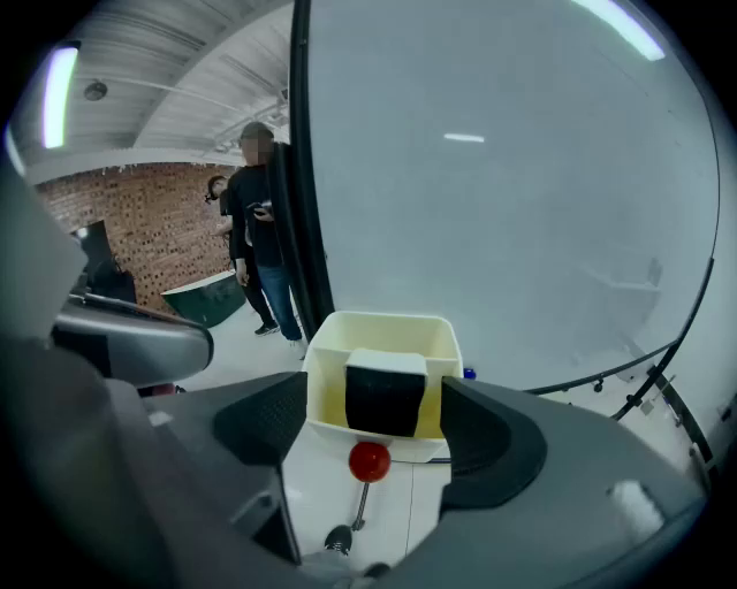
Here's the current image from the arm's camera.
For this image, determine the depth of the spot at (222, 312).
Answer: 74.6 inches
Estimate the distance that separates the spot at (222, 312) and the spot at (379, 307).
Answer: 103.1 inches
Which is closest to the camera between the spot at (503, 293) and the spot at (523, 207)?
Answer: the spot at (523, 207)
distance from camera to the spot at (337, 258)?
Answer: 6.0 inches
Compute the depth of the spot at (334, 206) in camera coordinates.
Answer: 5.3 inches
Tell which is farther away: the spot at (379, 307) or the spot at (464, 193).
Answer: the spot at (379, 307)
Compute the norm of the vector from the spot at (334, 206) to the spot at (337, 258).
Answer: 1.8 inches
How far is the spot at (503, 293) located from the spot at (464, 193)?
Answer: 3.8 inches
